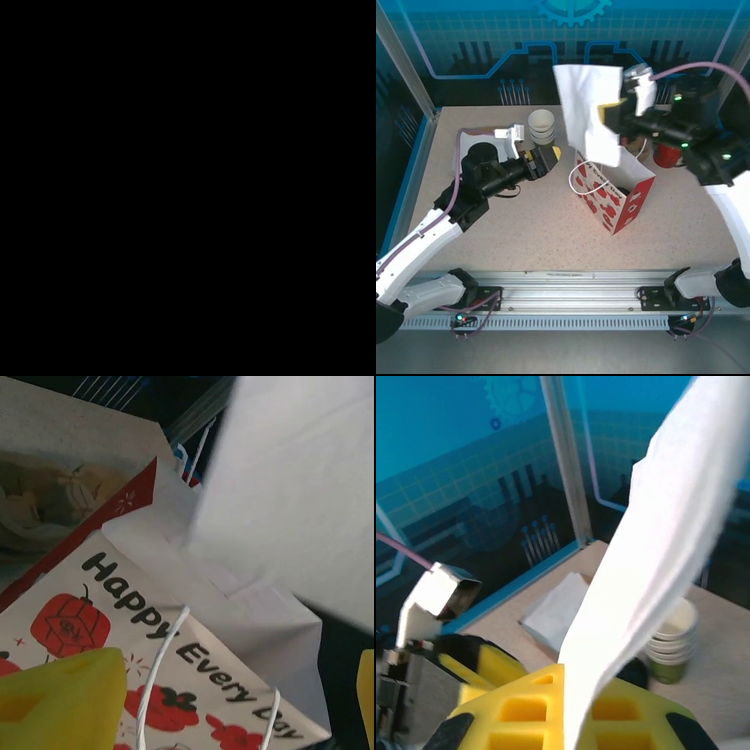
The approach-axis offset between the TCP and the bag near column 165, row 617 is 0.11 m.
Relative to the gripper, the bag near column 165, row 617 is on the left.
